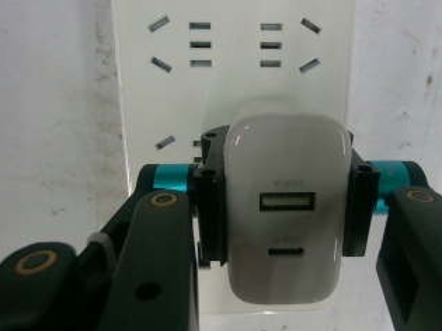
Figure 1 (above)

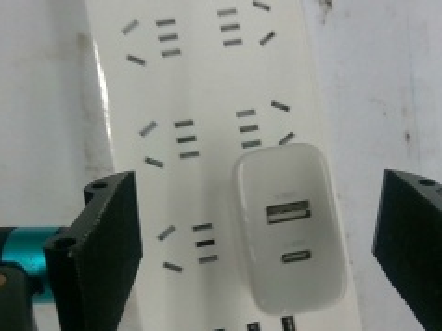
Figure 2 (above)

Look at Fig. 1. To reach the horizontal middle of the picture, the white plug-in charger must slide left.
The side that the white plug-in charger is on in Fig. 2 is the right.
